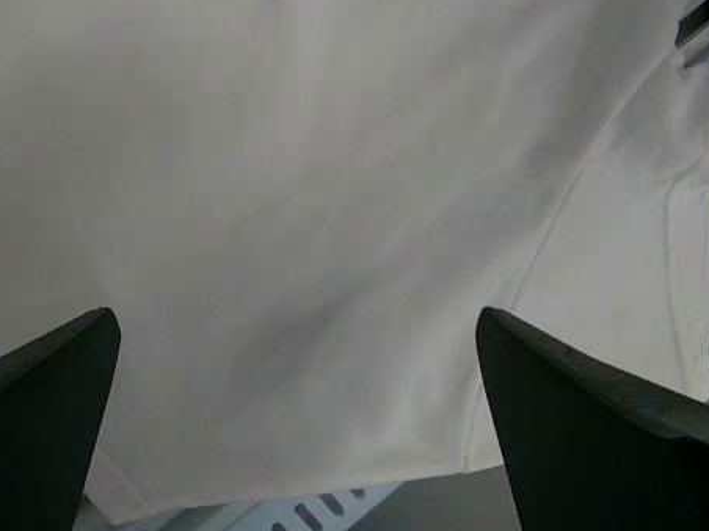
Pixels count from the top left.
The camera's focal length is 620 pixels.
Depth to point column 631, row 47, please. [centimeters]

24.8

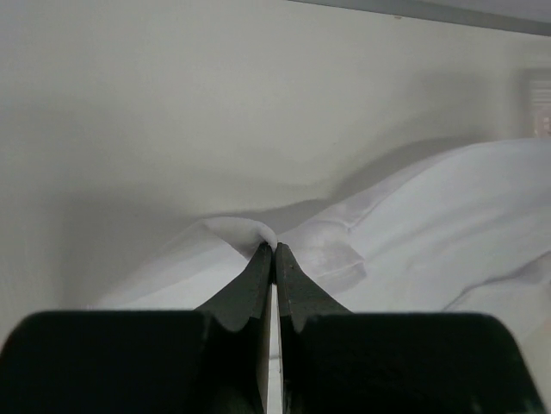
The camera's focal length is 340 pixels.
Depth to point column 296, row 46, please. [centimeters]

31.7

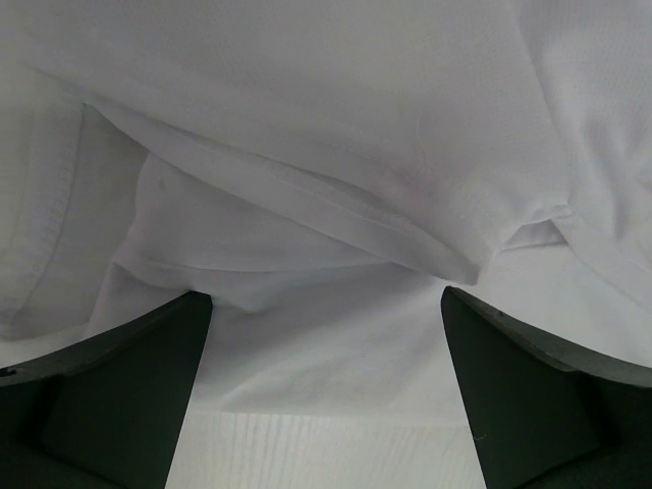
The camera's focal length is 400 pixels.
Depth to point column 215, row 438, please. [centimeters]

17.8

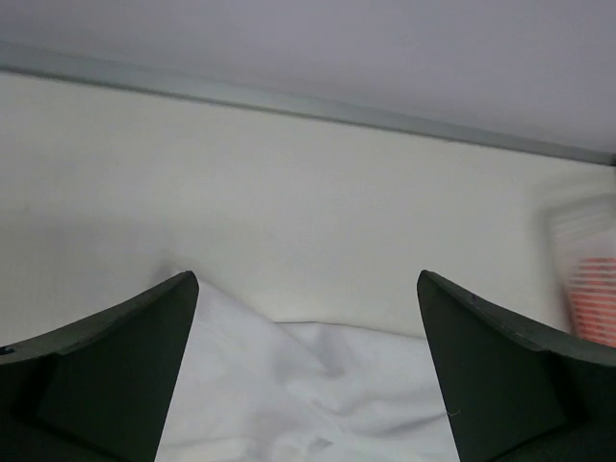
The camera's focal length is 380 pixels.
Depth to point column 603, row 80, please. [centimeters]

47.7

